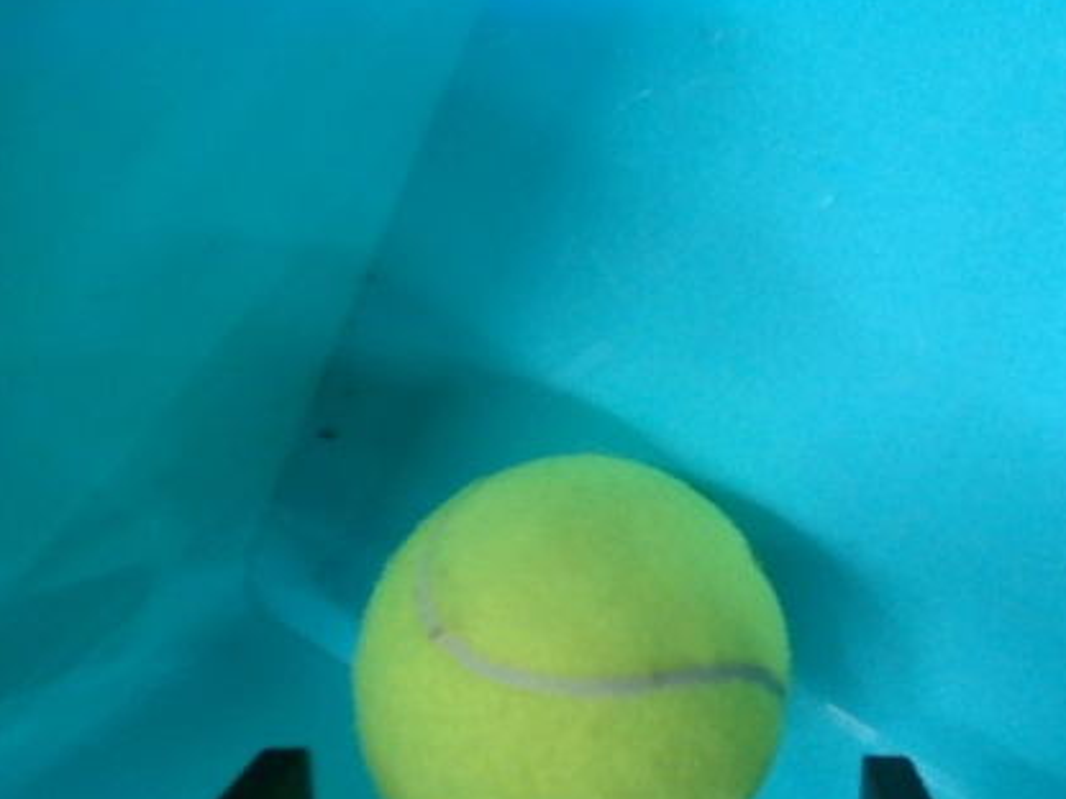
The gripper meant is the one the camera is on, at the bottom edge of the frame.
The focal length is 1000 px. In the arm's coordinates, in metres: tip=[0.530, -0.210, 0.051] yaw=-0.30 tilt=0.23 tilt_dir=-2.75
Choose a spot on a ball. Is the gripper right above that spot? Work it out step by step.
Ball: at (572, 677)
Spot straight below the gripper: (594, 782)
Error right in the picture: about -0.001 m
Error up in the picture: about 0.023 m
Picture right, in the arm's axes = (cos(yaw), sin(yaw)) = (cos(-0.30), sin(-0.30)) = (0.955, -0.296)
Picture up, in the arm's axes = (-sin(yaw), cos(yaw)) = (0.296, 0.955)
Move = error right * picture right + error up * picture up = -0.001 * (0.955, -0.296) + 0.023 * (0.296, 0.955) = (0.006, 0.022) m
Target = tip + move = (0.530, -0.210) + (0.006, 0.022) = (0.536, -0.188) m
Length of the move = sqrt(0.006^2 + 0.022^2) = 0.023 m
Lined up (within 0.02 m)? 0.023 >= 0.02, so no
